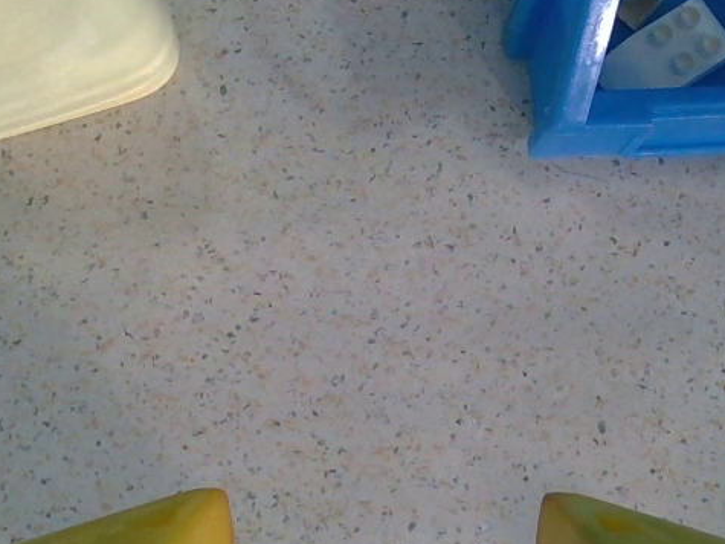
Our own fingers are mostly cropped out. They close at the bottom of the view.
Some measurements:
- Lateral offset direction of the white lego located at [678, 48] relative to the TCP: left or right?
- right
- Up-down offset from the TCP line to the white lego located at [678, 48], per the wrist camera?
- up 5.6 centimeters
